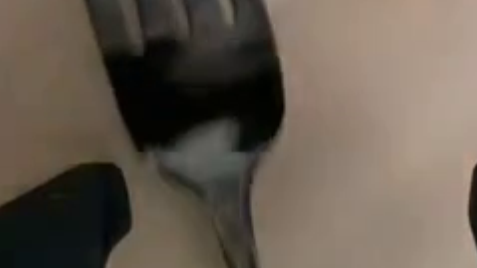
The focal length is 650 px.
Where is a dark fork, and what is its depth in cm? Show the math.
Pixel: (176, 47)
Opposite edges: (123, 120), (283, 70)
Span in pixels = √((283 - 123)² + (120 - 70)²) = 168 px
True span ≈ 2.4 cm
Depth = focal length × true span / span in pixels = 650 × 2.4 / 168 = 9.3 cm
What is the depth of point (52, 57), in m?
0.092
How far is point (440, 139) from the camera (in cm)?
10.0
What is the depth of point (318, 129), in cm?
9.8
